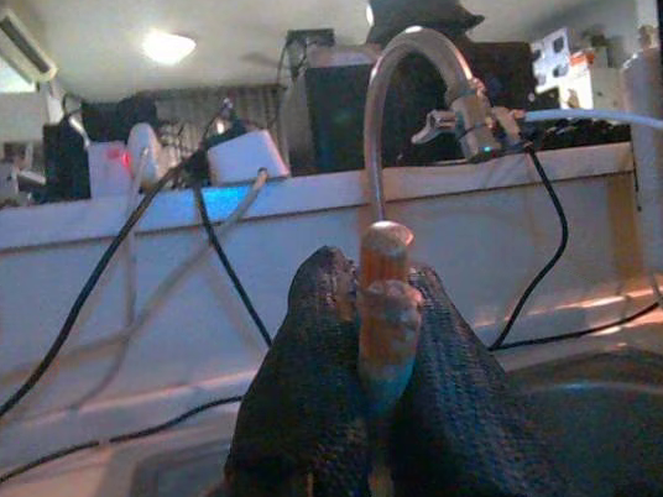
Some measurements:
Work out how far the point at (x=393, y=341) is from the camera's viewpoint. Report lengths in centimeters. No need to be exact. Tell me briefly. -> Along the camera's viewing axis, the point at (x=393, y=341) is 6cm out.
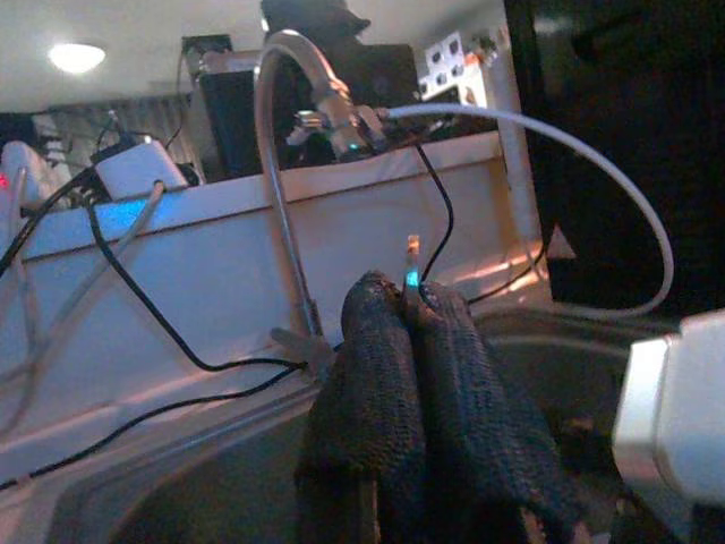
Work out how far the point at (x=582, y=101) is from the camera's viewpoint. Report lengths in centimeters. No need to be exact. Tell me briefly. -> Along the camera's viewing axis, the point at (x=582, y=101) is 47cm out.
